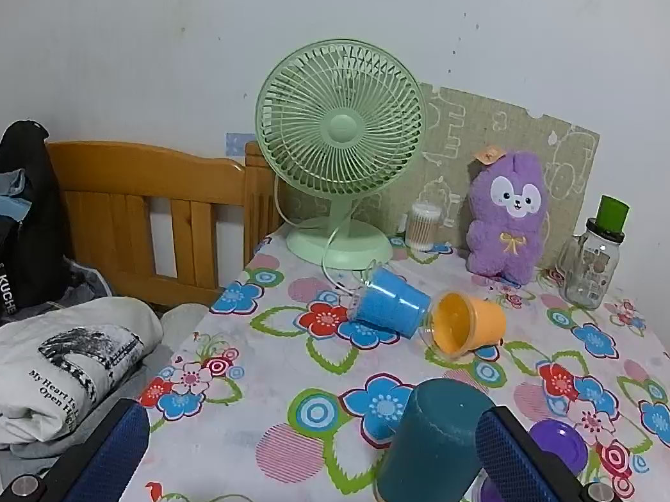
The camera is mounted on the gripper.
Input: The arm nudges the green desk fan directly toward the purple plush toy. In which image direction does the green desk fan move, left or right?
Output: right
Input: Measuring distance in pixels from the image's bottom edge, which of the green desk fan or the blue cup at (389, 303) is closer?
Output: the blue cup
Input: Which of the purple plush toy or the blue cup would leave less free room in a box after being packed?
Output: the purple plush toy
Input: Could the robot's hand more easily wrap fully around the purple plush toy than around the blue cup?
Output: no
Input: Drawing a vertical divider line midway between the green desk fan and the purple plush toy, which side of it is the purple plush toy on, left or right?
Output: right
Input: Treating the picture as a map oriented with south at the top, which is further south: the blue cup or the green desk fan?
Output: the green desk fan
